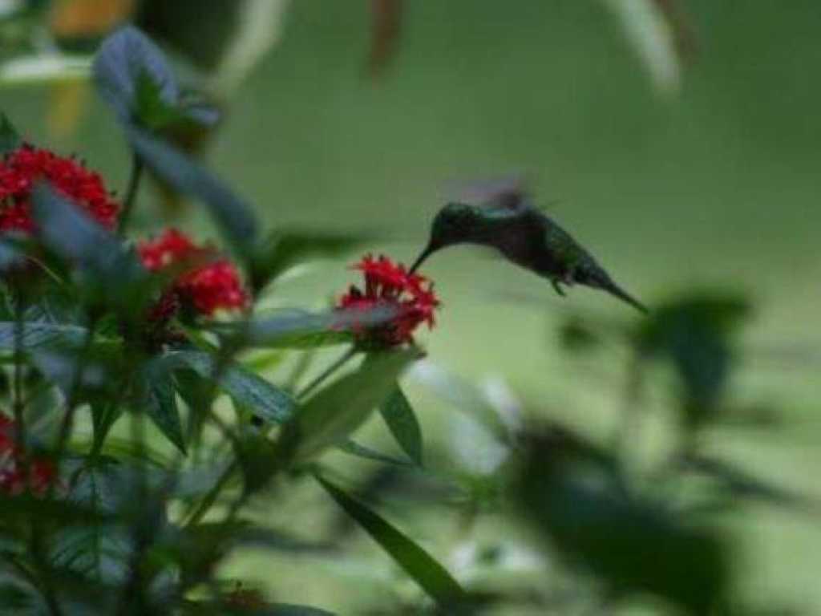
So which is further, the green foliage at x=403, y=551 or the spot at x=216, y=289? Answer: The farther one is the spot at x=216, y=289.
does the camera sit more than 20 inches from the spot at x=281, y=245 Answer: yes
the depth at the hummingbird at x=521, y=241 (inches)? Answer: It's about 54.7 inches away.
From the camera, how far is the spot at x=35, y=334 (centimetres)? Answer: Estimated at 139.5 centimetres.
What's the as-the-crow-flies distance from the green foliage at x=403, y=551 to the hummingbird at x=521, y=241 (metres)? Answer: About 0.126 metres apart.
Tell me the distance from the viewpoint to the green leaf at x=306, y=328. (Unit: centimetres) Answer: Depth: 126.9 centimetres.
